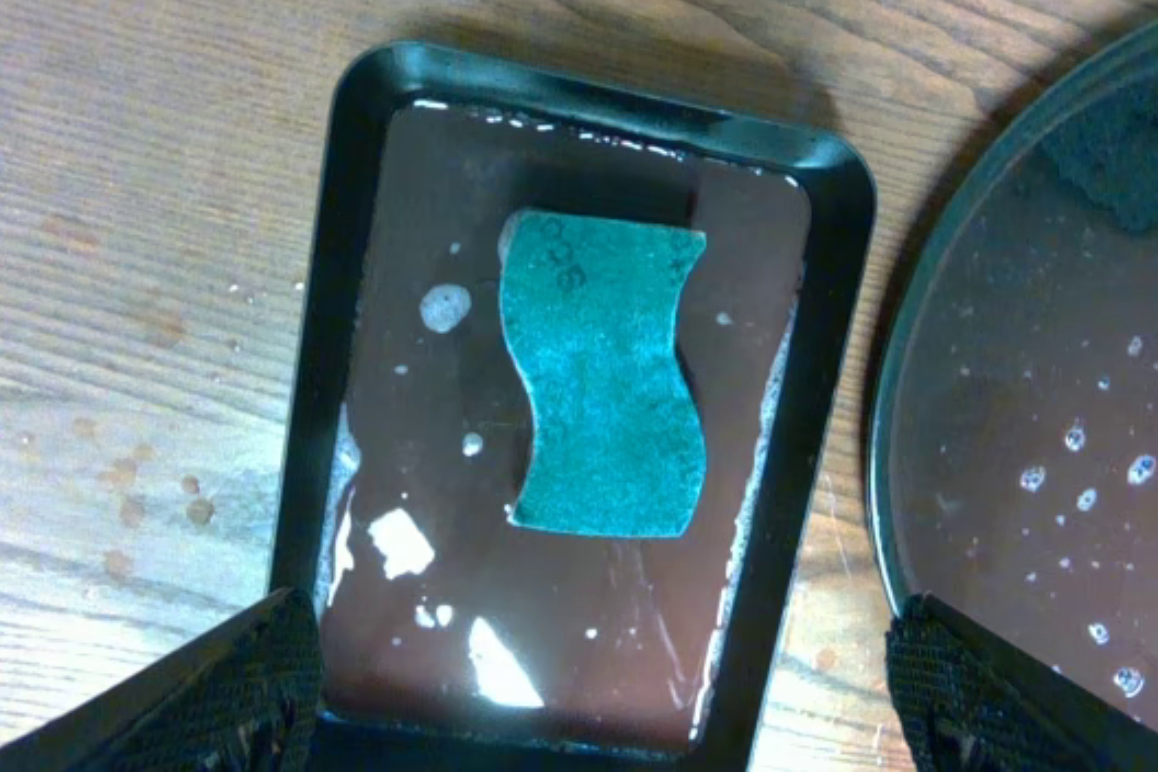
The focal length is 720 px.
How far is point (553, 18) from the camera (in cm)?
26.9
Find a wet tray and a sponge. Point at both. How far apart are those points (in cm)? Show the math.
Wet tray: pixel (529, 648), depth ≈ 29.8 cm
Sponge: pixel (593, 268), depth ≈ 24.7 cm
Gap in the image plane ≈ 15.4 cm
Depth gap = 29.8 − 24.7 = 5.1 cm
Distance = √(gap in the image plane² + depth gap²) = √(15.4² + 5.1²) = 16.2 cm
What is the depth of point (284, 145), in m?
0.27
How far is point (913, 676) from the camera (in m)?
0.09
